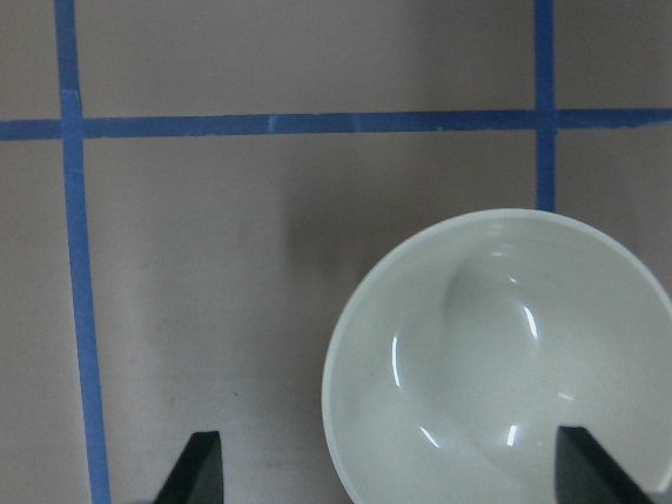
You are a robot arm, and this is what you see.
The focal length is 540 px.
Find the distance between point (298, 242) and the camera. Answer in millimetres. 261
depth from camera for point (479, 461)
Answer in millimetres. 273
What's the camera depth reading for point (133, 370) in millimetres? 266
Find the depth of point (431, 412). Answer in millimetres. 272
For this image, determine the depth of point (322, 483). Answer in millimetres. 275
